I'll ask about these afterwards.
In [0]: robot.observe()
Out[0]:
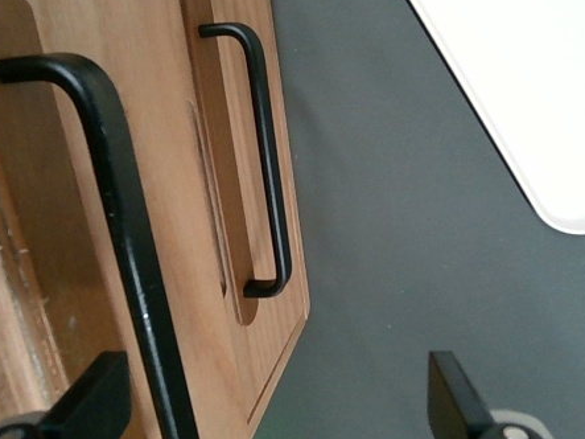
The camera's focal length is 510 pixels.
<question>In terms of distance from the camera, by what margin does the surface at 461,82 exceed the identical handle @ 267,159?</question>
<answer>about 69 millimeters</answer>
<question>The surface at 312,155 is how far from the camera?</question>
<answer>about 428 millimeters</answer>
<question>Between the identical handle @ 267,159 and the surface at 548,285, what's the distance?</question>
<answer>about 264 millimeters</answer>
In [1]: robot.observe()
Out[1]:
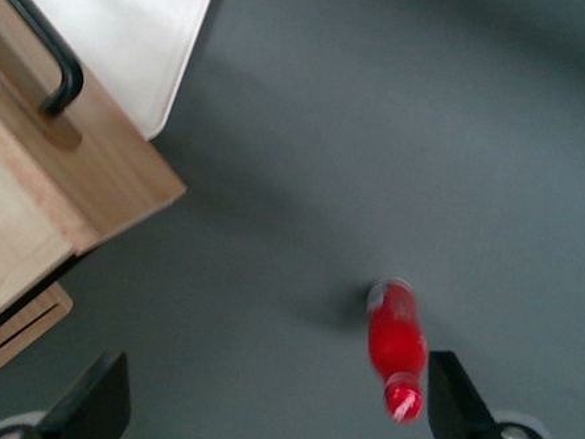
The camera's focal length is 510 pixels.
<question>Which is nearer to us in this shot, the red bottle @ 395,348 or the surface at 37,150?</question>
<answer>the surface at 37,150</answer>
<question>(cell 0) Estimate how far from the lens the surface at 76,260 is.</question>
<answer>about 173 millimeters</answer>
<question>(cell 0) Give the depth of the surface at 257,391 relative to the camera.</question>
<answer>about 357 millimeters</answer>
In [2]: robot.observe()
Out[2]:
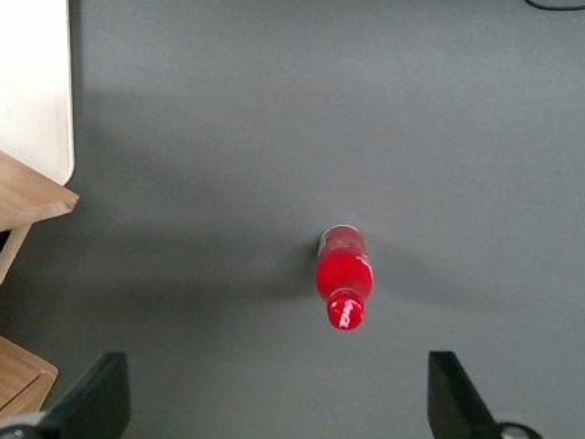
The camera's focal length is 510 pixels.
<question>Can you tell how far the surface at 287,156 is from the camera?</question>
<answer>about 555 millimeters</answer>
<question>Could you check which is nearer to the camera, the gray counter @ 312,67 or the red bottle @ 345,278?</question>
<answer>the red bottle</answer>
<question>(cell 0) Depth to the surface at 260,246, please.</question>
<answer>about 366 millimeters</answer>
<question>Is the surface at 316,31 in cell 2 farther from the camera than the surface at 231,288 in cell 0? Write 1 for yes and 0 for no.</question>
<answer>1</answer>
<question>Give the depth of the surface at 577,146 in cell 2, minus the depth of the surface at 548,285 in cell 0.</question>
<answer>122 millimeters</answer>
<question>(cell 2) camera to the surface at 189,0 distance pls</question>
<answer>about 526 millimeters</answer>
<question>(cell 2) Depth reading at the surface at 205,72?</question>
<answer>about 542 millimeters</answer>
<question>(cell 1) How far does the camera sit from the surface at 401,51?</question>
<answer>about 496 millimeters</answer>
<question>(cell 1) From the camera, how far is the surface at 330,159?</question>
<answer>about 535 millimeters</answer>
